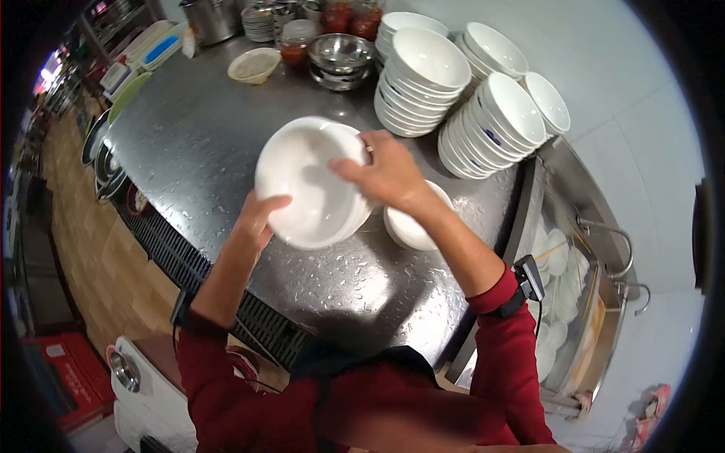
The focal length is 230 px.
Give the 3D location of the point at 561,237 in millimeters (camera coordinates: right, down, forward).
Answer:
(725, 8, 580)

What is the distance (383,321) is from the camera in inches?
19.35

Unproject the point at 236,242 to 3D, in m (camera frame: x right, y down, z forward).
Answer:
(-0.169, 0.010, 0.296)

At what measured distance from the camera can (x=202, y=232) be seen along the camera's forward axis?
463 millimetres

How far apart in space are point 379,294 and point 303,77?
2.226 ft

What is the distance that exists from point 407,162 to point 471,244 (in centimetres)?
12.1

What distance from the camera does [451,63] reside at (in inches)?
14.31

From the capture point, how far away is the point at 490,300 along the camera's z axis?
254mm

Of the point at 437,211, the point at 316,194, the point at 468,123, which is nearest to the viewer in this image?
the point at 437,211

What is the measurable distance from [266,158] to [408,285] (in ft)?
1.280

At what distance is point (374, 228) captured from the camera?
20.12 inches

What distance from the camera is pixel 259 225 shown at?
12.52 inches

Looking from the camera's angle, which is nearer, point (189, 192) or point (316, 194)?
point (316, 194)

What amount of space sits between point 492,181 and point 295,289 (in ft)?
2.008

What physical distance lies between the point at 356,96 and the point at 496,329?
0.620 metres

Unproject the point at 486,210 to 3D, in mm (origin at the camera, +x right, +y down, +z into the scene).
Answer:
(364, -72, 573)

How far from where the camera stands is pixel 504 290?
0.820ft

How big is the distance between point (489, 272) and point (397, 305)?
11.03 inches

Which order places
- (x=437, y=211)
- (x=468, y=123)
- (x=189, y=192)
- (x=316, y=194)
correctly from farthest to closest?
(x=189, y=192) → (x=468, y=123) → (x=316, y=194) → (x=437, y=211)

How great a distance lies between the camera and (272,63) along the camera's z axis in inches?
19.45

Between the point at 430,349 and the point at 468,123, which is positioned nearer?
the point at 468,123

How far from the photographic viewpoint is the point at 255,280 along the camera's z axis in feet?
1.540
